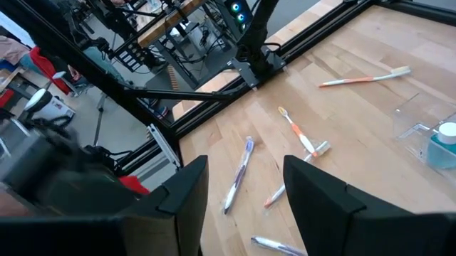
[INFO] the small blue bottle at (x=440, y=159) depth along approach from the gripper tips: 21.4 centimetres
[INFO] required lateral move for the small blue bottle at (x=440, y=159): Right
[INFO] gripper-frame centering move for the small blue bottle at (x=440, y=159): Right: 31.4 centimetres, then down: 11.4 centimetres
